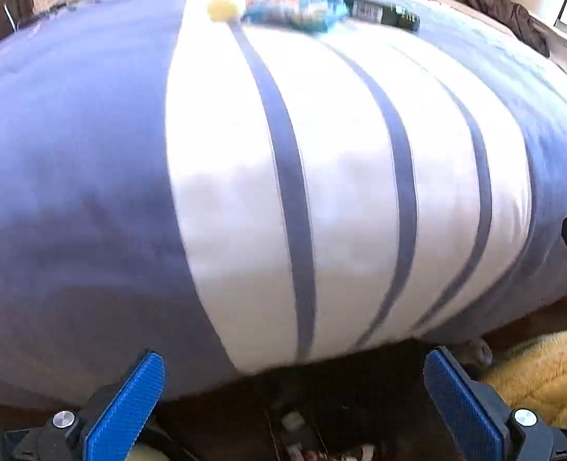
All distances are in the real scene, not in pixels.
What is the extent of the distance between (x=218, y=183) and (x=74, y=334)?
0.335 feet

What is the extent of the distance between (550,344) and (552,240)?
261 millimetres

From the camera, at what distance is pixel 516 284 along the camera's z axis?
0.21 metres

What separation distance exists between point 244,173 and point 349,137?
0.05 meters

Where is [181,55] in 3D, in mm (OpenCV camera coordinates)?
(-66, -116, 180)

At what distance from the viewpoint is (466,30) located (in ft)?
1.44

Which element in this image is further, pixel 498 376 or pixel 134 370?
pixel 498 376

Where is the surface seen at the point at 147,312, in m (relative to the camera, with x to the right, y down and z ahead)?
(-0.062, 0.036, 0.133)

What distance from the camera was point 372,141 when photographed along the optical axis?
0.445 feet

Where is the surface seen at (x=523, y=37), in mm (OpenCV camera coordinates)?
(912, -792, 814)

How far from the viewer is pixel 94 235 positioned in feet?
0.38

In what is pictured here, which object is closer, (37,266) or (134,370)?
(134,370)

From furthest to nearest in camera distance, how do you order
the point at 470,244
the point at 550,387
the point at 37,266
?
the point at 550,387
the point at 470,244
the point at 37,266

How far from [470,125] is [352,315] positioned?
12.8 centimetres

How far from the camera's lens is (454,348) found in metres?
0.51

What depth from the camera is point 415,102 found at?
5.83 inches

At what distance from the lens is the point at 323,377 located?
19.43 inches

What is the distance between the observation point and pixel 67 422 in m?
0.06

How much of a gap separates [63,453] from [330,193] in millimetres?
130

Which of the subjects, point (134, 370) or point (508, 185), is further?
point (508, 185)

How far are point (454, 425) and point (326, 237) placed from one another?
0.301 ft

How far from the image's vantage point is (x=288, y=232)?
13.5 centimetres

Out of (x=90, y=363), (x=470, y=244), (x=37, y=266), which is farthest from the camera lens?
(x=470, y=244)
